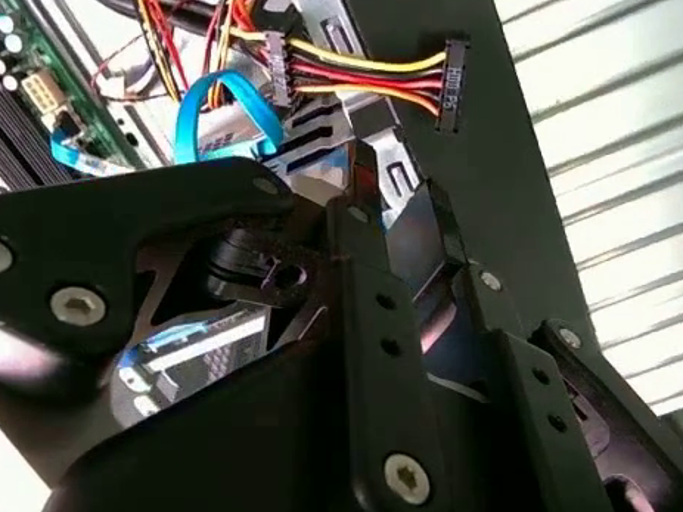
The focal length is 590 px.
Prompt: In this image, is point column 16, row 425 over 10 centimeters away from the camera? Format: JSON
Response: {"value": false}

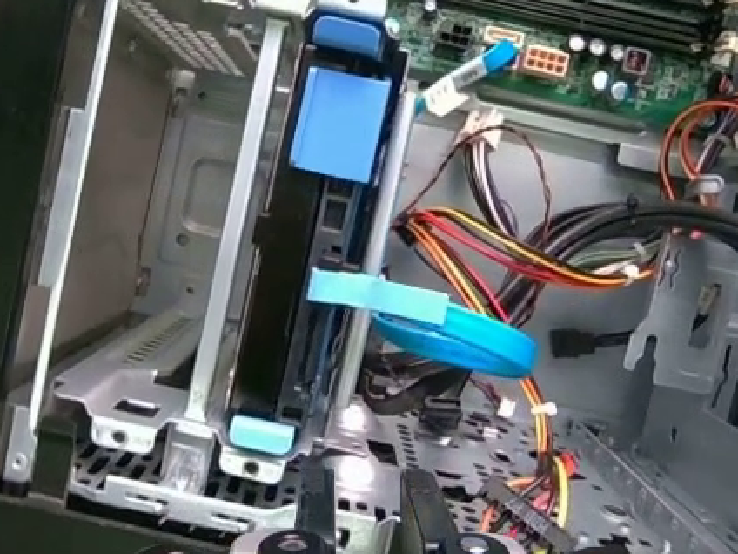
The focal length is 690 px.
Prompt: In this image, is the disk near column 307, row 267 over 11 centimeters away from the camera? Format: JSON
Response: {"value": true}

